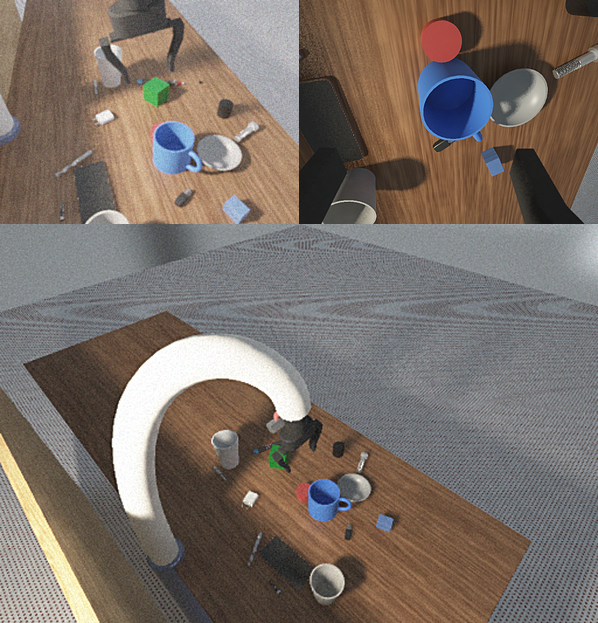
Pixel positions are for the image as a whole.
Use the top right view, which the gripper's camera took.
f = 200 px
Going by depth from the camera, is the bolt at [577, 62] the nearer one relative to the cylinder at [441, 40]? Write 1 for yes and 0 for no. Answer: 0
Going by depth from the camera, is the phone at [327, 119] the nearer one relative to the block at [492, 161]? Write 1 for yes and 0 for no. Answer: 1
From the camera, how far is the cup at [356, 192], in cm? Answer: Roughly 30 centimetres from the viewpoint.
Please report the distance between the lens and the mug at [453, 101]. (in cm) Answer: Roughly 31 centimetres from the viewpoint.
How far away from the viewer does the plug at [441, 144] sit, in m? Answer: Looks like 0.34 metres.
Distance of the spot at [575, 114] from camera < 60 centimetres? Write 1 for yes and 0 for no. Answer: 1
